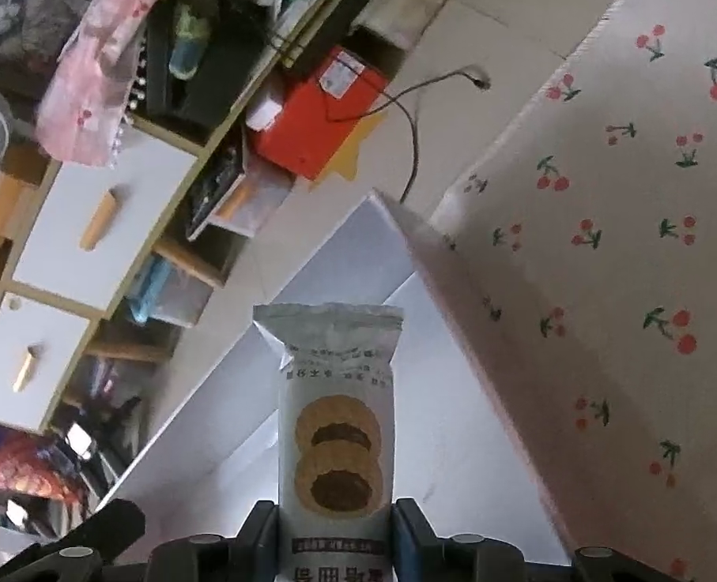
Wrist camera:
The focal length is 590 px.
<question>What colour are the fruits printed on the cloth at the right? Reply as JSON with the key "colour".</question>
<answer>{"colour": "red"}</answer>
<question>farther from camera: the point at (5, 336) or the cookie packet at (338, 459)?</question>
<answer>the point at (5, 336)</answer>
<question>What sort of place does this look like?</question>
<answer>It looks like a cluttered room in a home, with a tiled floor and drawers.</answer>
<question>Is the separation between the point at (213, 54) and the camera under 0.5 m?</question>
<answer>no</answer>
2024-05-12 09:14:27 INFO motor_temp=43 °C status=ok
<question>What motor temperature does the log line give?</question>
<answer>The log line gives a motor temperature of 43 °C.</answer>
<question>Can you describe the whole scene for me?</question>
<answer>A gripper holds a wrapped packet with round biscuits pictured on it, above an open white box. To the right is a pale cloth with a cherry print, and to the left are white drawers with wooden handles and assorted household clutter. A dark cable lies on the tiled floor near a red box.</answer>
